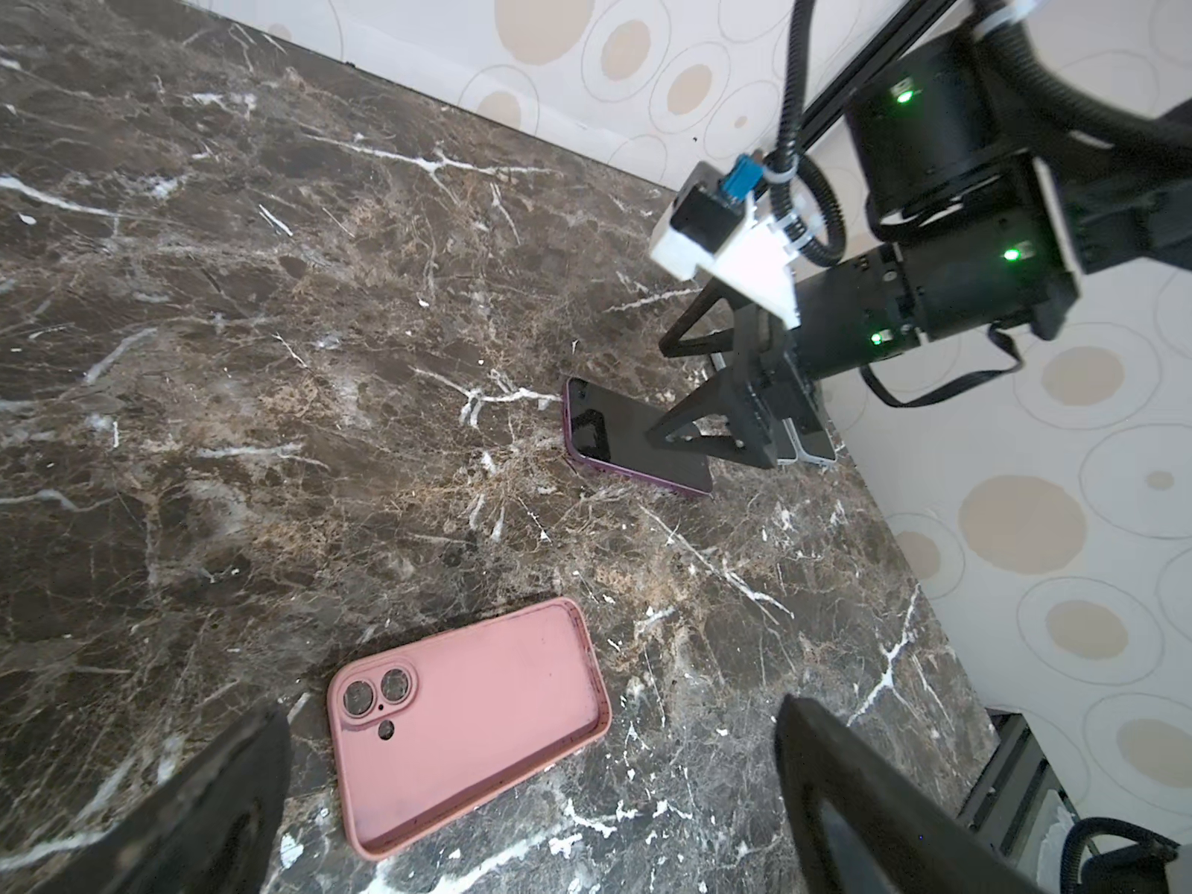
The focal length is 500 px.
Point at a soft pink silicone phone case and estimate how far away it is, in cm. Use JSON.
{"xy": [502, 705], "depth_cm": 26.6}
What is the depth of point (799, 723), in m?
0.088
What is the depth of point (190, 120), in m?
0.324
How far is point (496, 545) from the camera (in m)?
0.307
